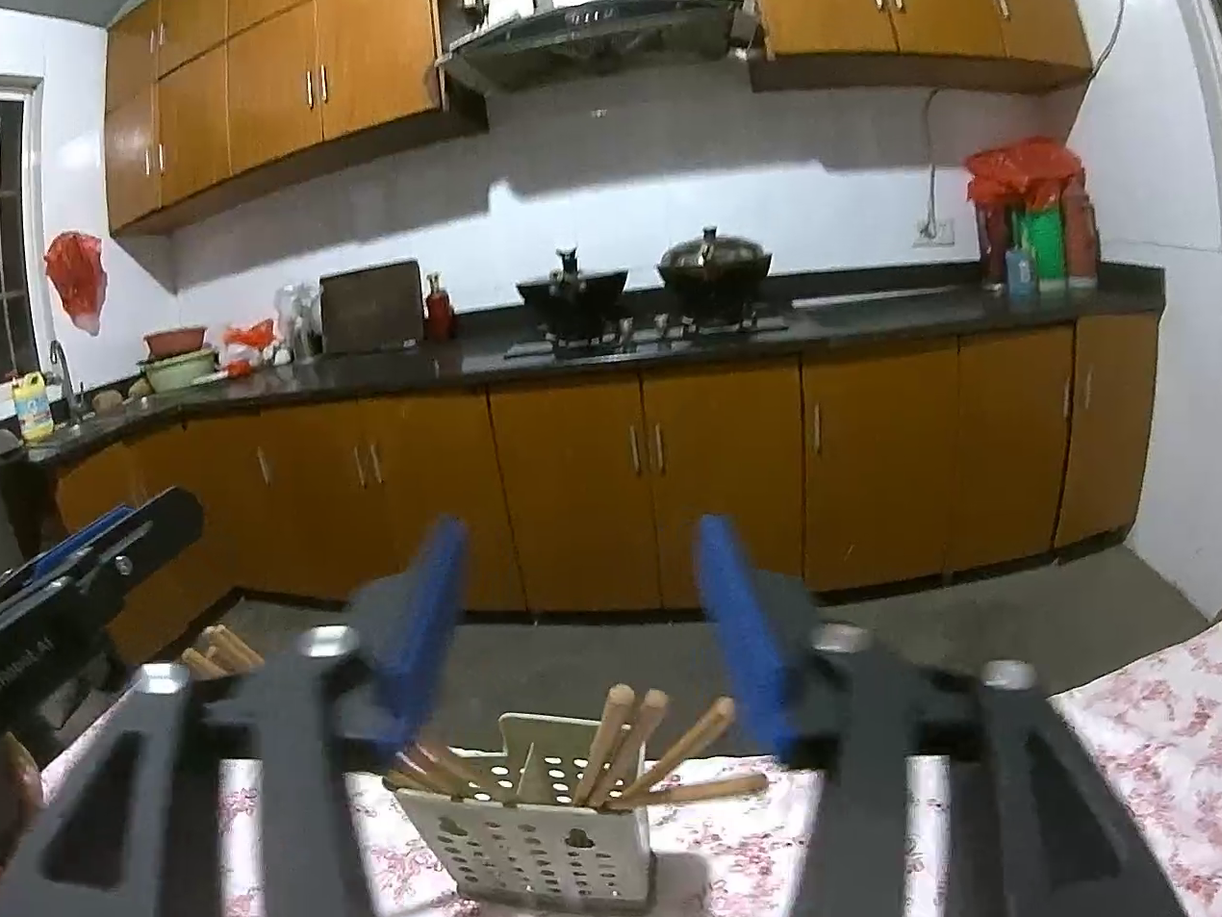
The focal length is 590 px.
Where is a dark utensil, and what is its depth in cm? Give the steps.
Pixel: (713, 274)
Endpoints: (664, 254), (757, 295)
Apparent span = sqrt((757 - 664)**2 + (295 - 254)**2) = 102 px
Physical span ~ 27.6 cm
Distance from the camera = focal length * physical span / apparent span = 590 * 27.6 / 102 = 159.6 cm
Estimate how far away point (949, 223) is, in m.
1.67
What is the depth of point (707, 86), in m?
1.72
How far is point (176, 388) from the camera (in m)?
1.96
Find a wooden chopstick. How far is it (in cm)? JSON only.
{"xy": [719, 722], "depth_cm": 16.3}
